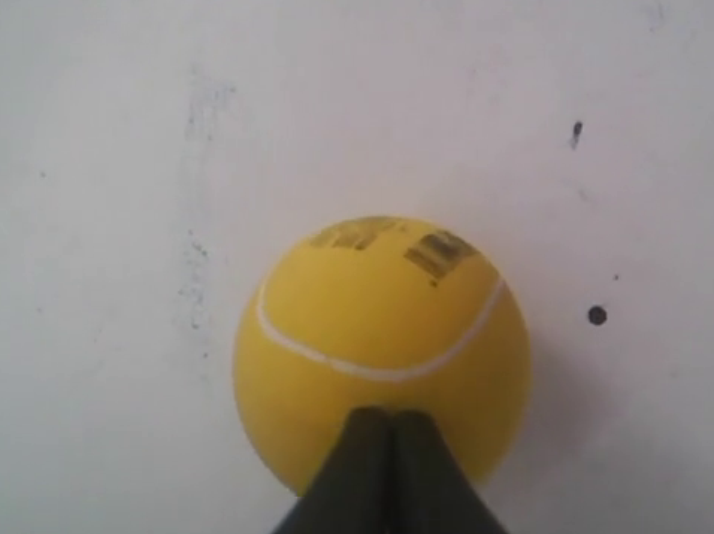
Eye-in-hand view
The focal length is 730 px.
how much sideways and how much vertical for the gripper to target the yellow tennis ball at (384, 312)
[A] left: 0 millimeters, then up: 23 millimeters
[B] left: 0 millimeters, then down: 23 millimeters
A
How much more must the gripper move forward for its fingers to be level with the yellow tennis ball at (384, 312)?
12 millimeters
